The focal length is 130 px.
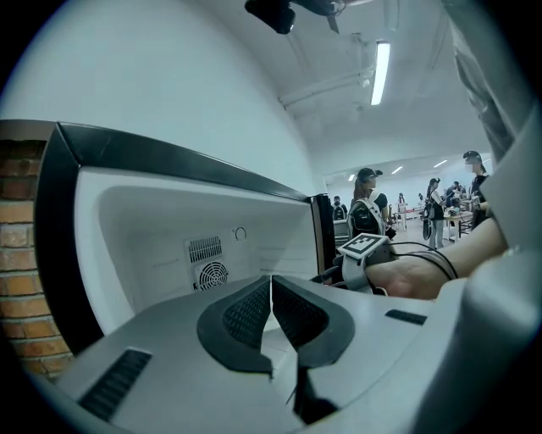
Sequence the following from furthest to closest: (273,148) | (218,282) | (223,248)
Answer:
(273,148), (223,248), (218,282)

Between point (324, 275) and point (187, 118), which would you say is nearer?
point (324, 275)

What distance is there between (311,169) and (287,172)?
1.718 meters

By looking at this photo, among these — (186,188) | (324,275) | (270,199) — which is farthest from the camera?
(324,275)

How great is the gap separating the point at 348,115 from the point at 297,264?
3.317 metres

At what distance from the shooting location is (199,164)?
77mm

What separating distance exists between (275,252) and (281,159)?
0.941 meters

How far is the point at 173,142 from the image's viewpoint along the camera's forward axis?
0.957 feet

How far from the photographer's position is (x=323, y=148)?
2774 mm

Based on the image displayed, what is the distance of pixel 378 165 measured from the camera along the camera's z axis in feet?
7.885

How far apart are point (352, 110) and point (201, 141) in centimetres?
306.0

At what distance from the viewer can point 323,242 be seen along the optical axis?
13.56 inches

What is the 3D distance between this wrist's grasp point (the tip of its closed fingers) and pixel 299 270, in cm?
28.5

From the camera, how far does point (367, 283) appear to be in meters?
0.134

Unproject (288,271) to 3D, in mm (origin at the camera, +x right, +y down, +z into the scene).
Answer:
(53, 171, 378)

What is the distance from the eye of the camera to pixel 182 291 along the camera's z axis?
0.703 ft

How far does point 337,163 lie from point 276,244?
10.141 feet

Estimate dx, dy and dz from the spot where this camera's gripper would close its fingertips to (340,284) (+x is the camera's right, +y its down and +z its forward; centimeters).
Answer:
(9.2, 4.5, 5.1)

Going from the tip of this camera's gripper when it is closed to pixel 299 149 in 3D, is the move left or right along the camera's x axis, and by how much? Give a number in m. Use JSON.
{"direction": "right", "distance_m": 0.440}

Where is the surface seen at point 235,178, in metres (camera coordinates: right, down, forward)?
(-0.031, -0.033, 0.107)

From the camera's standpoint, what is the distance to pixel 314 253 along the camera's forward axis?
34.1 cm

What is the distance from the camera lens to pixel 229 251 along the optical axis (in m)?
0.341

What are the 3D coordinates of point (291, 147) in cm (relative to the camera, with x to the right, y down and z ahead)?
(25.6, -86.6, 147.1)

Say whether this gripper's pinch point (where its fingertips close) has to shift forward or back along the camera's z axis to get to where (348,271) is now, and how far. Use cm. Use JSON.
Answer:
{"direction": "forward", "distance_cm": 5.0}

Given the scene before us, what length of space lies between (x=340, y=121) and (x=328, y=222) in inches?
129.46

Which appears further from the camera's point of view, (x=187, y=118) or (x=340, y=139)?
(x=340, y=139)
